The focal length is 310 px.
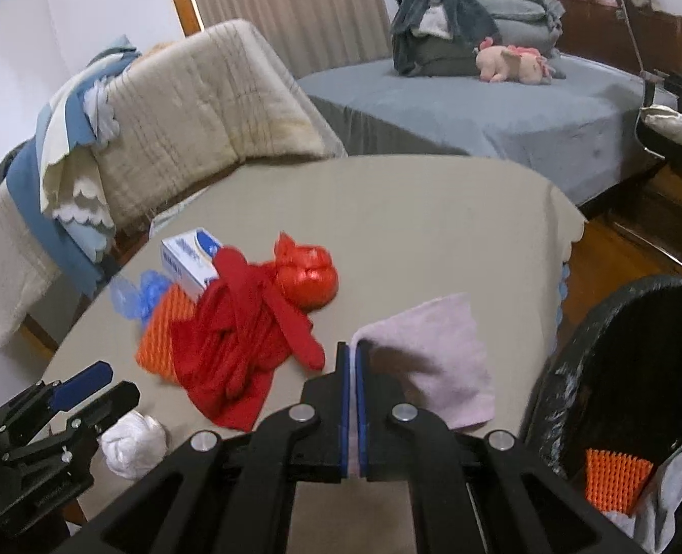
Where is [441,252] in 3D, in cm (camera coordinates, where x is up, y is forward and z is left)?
(2.3, 27.7, -9.3)

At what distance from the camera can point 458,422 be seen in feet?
0.517

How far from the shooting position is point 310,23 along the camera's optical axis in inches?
71.67

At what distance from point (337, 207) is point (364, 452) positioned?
33.0 centimetres

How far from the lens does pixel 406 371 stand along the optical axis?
0.446 ft

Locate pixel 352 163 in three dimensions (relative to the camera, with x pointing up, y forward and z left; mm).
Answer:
(172, 451, -17)

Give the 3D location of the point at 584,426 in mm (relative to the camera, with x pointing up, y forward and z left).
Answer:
(-96, 134, -153)

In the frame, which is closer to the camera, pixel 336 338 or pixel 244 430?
pixel 244 430

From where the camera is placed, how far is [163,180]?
0.499 m

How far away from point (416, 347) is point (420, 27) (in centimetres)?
142.3

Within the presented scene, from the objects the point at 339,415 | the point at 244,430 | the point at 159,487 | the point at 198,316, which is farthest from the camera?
the point at 198,316

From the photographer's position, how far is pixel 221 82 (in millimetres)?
438

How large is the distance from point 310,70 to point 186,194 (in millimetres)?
2137

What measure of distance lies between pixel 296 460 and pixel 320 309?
20.0 centimetres

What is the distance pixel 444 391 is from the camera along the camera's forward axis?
0.480 feet

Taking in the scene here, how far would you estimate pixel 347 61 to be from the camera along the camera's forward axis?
2129mm

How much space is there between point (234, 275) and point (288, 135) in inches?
13.46

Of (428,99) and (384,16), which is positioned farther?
(384,16)

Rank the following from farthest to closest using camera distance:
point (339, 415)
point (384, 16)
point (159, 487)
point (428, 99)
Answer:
point (384, 16)
point (428, 99)
point (339, 415)
point (159, 487)

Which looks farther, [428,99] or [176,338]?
[428,99]

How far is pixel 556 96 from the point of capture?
697 millimetres

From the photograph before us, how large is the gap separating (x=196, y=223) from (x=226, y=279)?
29.5 centimetres

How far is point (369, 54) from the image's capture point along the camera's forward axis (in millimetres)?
2134
